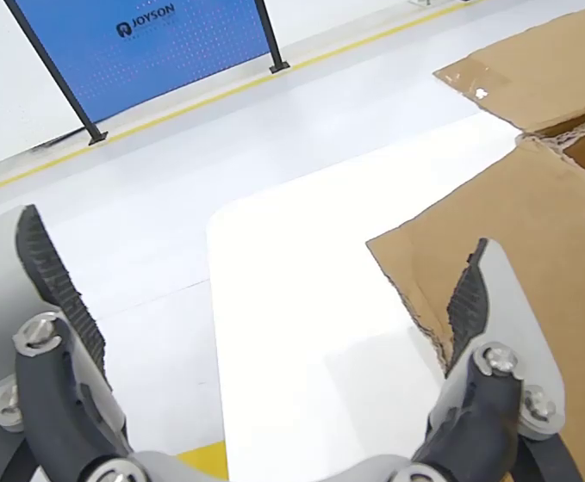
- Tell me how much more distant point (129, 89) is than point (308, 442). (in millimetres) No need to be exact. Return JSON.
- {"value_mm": 2402}
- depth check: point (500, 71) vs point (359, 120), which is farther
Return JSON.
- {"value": "point (359, 120)"}
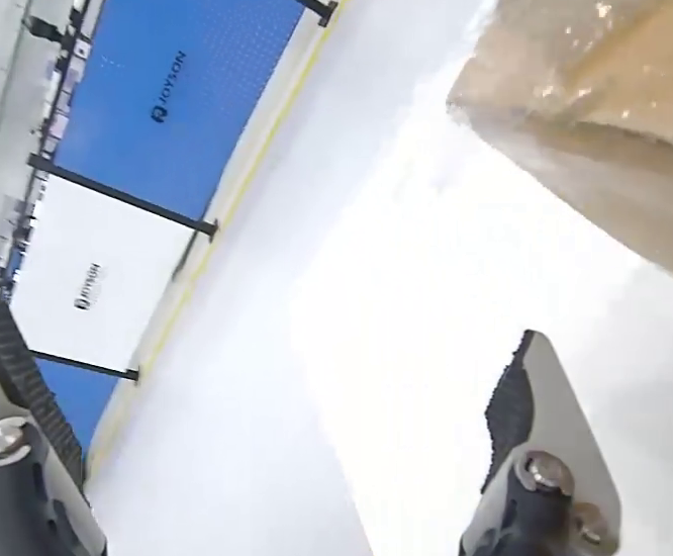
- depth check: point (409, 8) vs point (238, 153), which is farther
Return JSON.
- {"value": "point (238, 153)"}
